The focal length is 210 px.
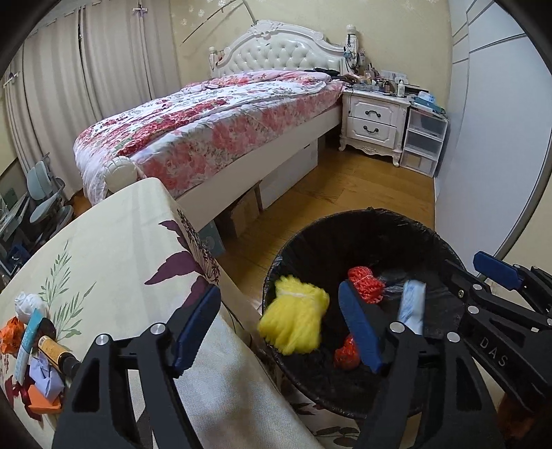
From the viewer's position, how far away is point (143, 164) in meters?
0.473

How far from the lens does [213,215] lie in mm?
802

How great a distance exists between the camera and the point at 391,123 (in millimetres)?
1275

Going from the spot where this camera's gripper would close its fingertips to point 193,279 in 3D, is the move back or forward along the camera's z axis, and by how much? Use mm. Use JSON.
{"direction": "forward", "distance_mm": 30}

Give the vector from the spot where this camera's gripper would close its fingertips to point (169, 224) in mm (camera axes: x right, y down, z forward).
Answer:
(-117, -43, 79)

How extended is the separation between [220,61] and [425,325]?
3.066 m

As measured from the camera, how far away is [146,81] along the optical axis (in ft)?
6.149

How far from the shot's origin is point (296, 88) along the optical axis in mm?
1002

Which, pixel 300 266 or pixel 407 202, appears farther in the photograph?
pixel 407 202

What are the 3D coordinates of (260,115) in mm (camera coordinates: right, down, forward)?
(-70, -483, 781)

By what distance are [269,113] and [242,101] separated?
5.41 inches

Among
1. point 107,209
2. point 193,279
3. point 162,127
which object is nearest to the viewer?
point 193,279

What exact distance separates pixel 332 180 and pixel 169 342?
1.419 metres

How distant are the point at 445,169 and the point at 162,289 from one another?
5.522 ft

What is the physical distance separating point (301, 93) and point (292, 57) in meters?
1.139

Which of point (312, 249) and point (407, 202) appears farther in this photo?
point (407, 202)

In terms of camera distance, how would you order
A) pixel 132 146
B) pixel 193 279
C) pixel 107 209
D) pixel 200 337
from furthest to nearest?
1. pixel 132 146
2. pixel 107 209
3. pixel 193 279
4. pixel 200 337

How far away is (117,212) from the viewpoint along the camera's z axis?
0.234 meters

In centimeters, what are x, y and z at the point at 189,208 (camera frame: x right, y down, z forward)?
(-30.3, -8.3, 68.8)

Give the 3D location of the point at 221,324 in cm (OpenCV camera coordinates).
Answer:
(-3.9, 6.5, 13.4)

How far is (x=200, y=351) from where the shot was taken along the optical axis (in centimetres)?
11.7

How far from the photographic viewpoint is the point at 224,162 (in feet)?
2.428

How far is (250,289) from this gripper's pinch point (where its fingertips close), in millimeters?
757

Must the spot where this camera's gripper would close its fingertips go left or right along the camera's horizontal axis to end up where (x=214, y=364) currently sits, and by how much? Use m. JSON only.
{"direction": "left", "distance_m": 0.039}

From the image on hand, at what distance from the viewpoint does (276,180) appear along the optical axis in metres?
1.160

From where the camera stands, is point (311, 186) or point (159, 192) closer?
point (159, 192)

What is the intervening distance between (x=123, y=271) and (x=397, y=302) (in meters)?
0.361
